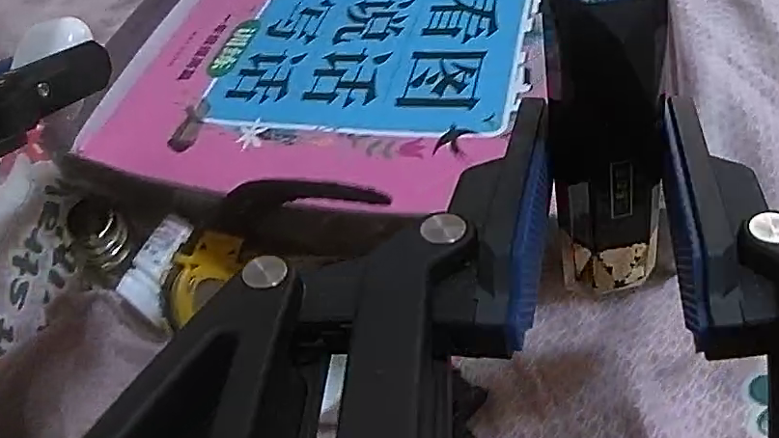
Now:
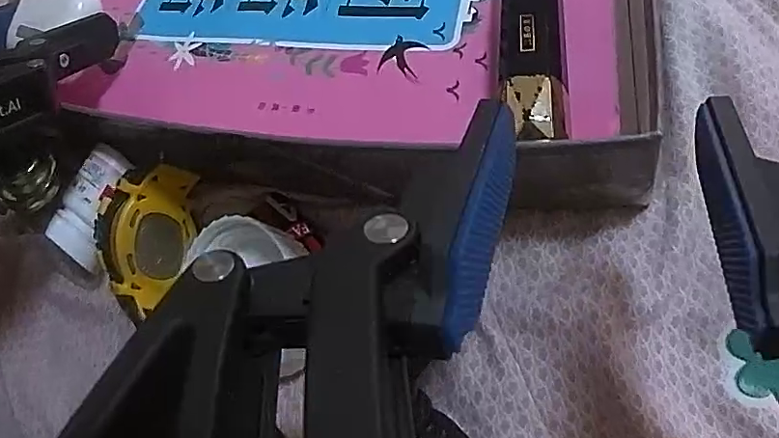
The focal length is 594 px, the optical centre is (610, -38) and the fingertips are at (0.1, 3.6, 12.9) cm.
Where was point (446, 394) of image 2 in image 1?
[492, 436]
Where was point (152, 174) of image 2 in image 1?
[200, 241]
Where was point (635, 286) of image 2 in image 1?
[665, 338]
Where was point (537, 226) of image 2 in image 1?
[578, 290]
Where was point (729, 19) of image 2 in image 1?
[752, 102]
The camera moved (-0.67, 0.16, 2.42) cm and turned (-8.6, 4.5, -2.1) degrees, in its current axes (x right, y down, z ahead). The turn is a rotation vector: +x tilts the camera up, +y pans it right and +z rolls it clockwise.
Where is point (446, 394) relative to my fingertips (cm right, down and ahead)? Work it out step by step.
Same point in image 1: (492, 436)
Lens distortion: too large to triangulate
Depth ≈ 12.7 cm
Right of the camera ≈ -4.5 cm
Down from the camera ≈ 11.9 cm
Offset = (right, down, depth) − fingertips = (-4.5, 11.9, 12.7) − (0.1, 3.6, 12.9) = (-4.6, 8.3, -0.2) cm
Would the fingertips close on that exact spot? no
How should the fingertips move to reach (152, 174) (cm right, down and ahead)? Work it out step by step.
Same point in image 1: (200, 241)
Lens distortion: too large to triangulate
Depth ≈ 13.6 cm
Right of the camera ≈ -14.4 cm
Down from the camera ≈ 6.6 cm
Offset = (right, down, depth) − fingertips = (-14.4, 6.6, 13.6) − (0.1, 3.6, 12.9) = (-14.5, 3.0, 0.7) cm
Would the fingertips close on that exact spot? no
